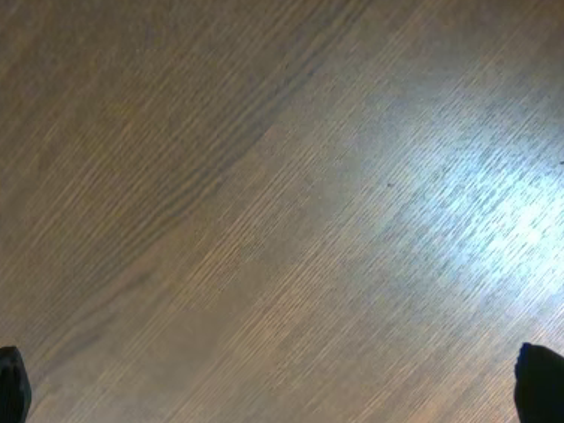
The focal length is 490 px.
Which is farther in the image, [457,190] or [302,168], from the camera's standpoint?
[457,190]

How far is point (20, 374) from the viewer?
9.5 cm

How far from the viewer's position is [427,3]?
0.28m

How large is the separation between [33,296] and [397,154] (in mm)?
240

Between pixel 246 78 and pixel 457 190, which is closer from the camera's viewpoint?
pixel 246 78

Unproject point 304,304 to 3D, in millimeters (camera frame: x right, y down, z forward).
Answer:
(14, 61, 322)

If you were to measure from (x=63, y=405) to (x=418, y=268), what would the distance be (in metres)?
0.25

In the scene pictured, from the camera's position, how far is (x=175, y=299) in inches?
12.06

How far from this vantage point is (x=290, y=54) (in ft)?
0.92

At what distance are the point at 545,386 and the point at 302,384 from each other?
0.882 feet

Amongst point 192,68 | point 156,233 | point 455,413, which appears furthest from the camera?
point 455,413

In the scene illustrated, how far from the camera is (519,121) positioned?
31.4cm

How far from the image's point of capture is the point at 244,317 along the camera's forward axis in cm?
31.7

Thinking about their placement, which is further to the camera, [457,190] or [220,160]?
[457,190]

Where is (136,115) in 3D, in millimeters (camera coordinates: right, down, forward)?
(-83, -55, 273)

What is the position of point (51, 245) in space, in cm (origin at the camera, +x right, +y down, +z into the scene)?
(-13.8, 2.1, 28.4)

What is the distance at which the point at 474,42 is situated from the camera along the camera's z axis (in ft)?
0.97

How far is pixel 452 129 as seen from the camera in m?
0.31

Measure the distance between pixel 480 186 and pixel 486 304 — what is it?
8.6 centimetres

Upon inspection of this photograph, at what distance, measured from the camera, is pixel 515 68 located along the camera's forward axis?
30.4 centimetres

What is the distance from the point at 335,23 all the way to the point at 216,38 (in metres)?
0.07

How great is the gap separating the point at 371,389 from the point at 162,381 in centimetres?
14.5

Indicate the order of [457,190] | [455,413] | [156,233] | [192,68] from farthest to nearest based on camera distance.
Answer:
[455,413]
[457,190]
[156,233]
[192,68]
